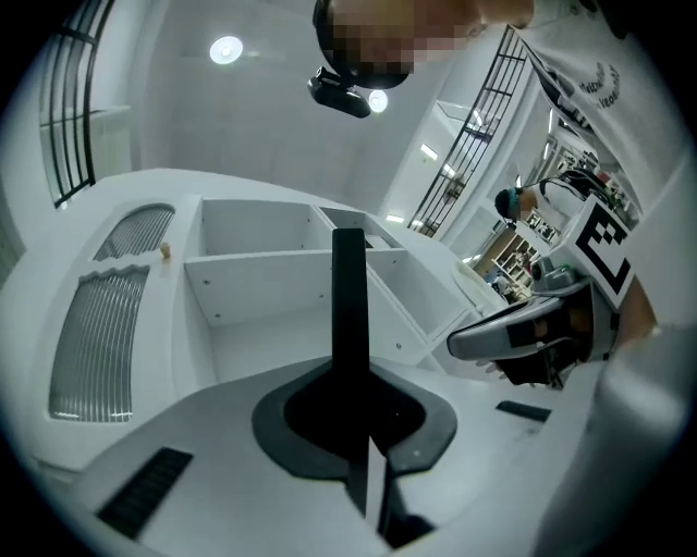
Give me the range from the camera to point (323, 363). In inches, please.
3.6 in
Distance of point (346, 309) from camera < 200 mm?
yes
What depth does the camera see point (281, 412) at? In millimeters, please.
50 mm
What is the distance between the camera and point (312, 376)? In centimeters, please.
7.6 cm
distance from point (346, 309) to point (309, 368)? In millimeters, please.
40 mm
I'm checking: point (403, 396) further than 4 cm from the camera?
yes
